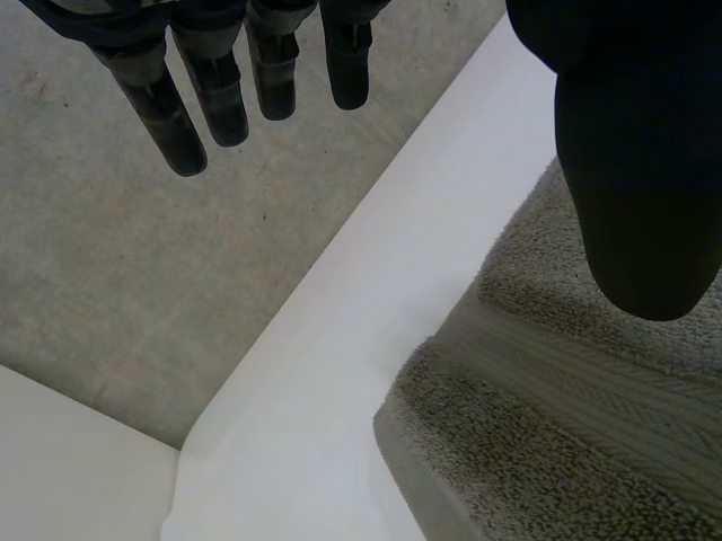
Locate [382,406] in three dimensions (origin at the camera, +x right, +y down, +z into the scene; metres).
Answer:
(0.014, 0.089, 0.298)

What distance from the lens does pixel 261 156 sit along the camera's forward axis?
62.4 cm

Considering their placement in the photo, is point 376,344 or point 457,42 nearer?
point 376,344

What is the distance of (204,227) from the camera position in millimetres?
621

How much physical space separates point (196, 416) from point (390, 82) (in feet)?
1.911

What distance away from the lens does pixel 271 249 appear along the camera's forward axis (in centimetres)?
65.5

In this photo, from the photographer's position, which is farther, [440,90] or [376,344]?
[440,90]

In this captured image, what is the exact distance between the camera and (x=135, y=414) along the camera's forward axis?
64.4 cm

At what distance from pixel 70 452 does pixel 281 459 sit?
31.8 cm

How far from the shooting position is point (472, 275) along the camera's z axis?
0.312m

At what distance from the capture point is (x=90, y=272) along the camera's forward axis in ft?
1.932

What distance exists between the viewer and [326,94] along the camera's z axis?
63.3cm

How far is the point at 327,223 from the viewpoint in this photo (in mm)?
672

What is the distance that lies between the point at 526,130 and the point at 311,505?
0.341 metres

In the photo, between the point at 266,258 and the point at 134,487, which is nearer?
the point at 134,487

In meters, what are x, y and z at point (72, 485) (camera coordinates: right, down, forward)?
(-0.318, 0.232, 0.482)

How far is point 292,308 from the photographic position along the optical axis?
0.622 meters

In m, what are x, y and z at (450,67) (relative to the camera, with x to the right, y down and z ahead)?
(0.137, -0.321, 0.680)

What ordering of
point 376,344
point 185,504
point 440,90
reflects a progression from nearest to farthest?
point 376,344 → point 185,504 → point 440,90

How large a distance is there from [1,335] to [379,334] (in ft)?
1.728

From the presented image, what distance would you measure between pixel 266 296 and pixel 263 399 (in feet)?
0.674

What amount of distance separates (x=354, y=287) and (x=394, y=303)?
10.1cm

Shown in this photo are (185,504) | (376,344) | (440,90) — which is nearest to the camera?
(376,344)
